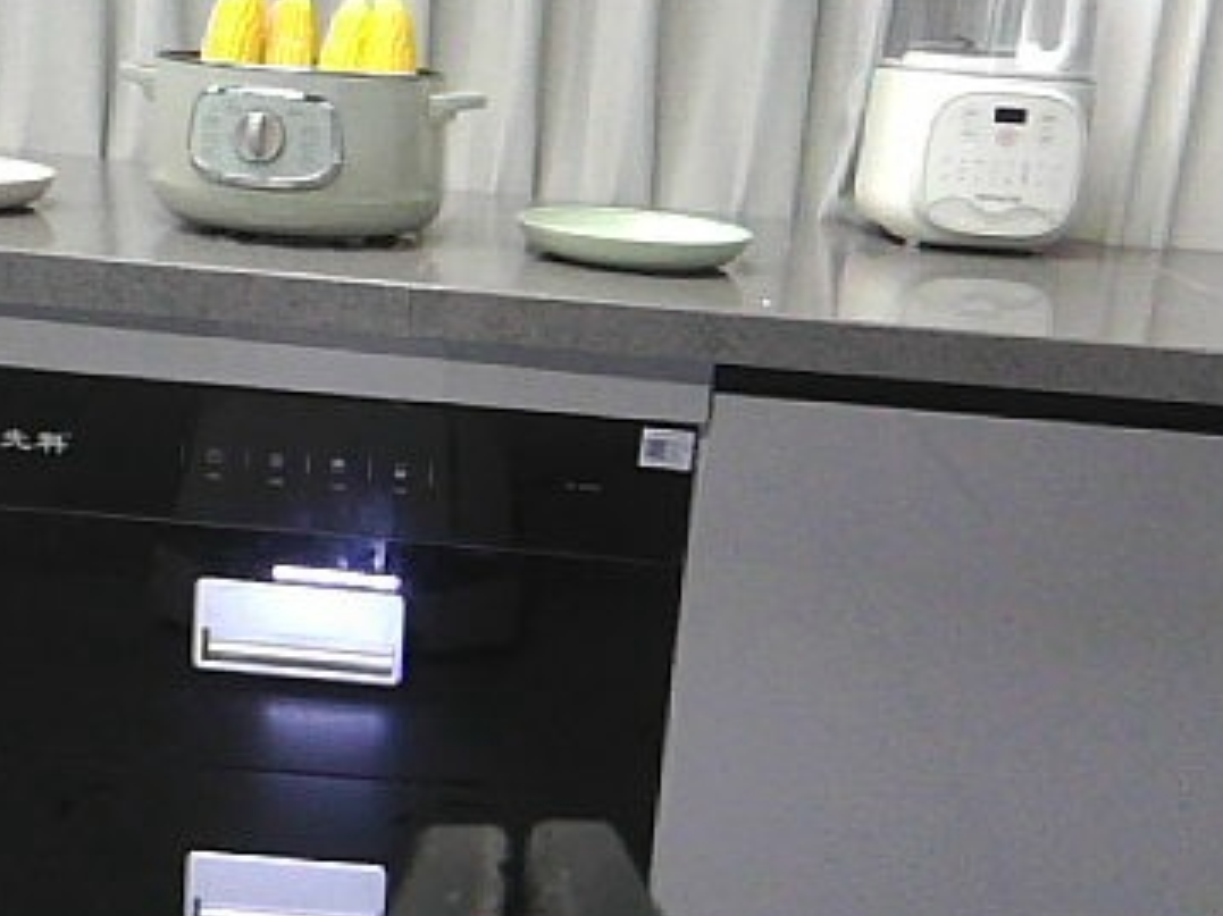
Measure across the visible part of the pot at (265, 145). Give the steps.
Physical size ≈ 23.4 cm
Edges: (149, 136), (441, 161)
Size in pixels = sqrt((441 - 149)^2 + (161 - 136)^2) = 293 px
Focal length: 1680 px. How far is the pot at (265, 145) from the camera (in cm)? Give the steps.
Distance from the camera = focal length * physical size / size in pixels = 1680 * 23.4 / 293 = 134.2 cm
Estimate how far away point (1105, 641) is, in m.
1.29
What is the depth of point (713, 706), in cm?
132.4
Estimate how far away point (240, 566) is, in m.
1.31
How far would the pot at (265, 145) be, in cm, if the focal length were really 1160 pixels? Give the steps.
Distance from the camera = focal length * physical size / size in pixels = 1160 * 23.4 / 293 = 92.6 cm
